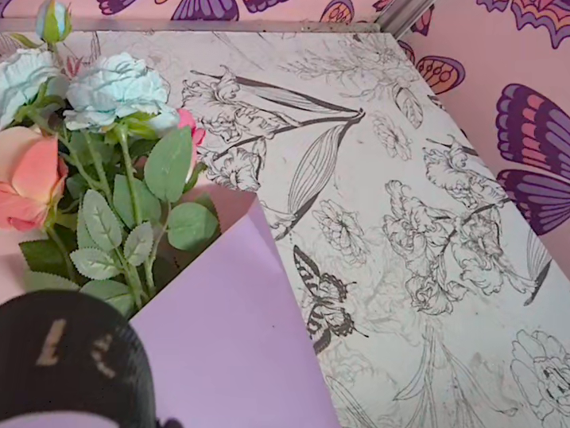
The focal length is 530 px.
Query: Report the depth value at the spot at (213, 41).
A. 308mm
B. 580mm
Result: B.
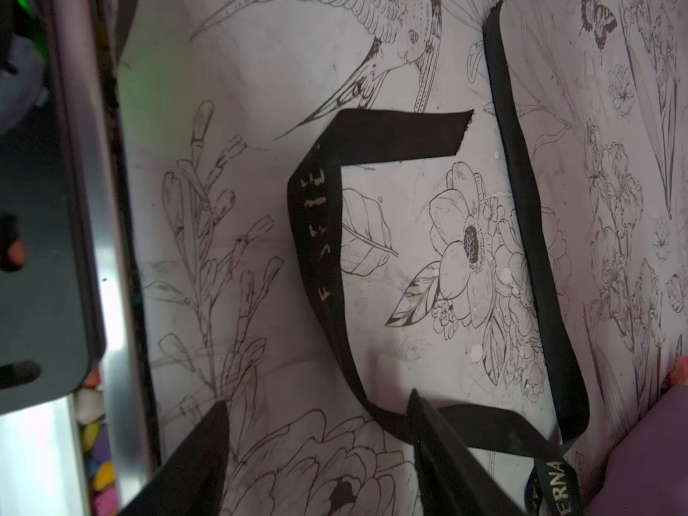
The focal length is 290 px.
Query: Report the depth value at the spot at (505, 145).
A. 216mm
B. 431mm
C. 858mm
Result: A.
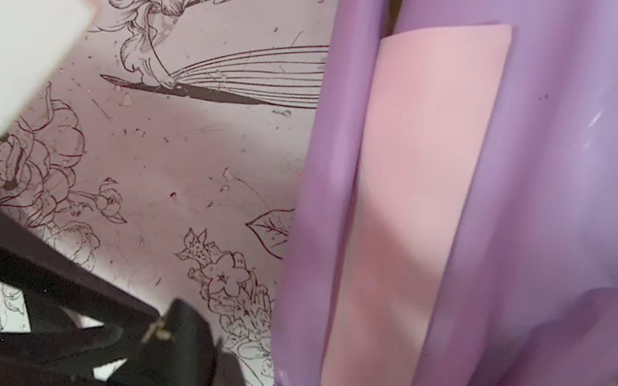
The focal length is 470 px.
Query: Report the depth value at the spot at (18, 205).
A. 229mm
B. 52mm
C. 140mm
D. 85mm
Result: A.
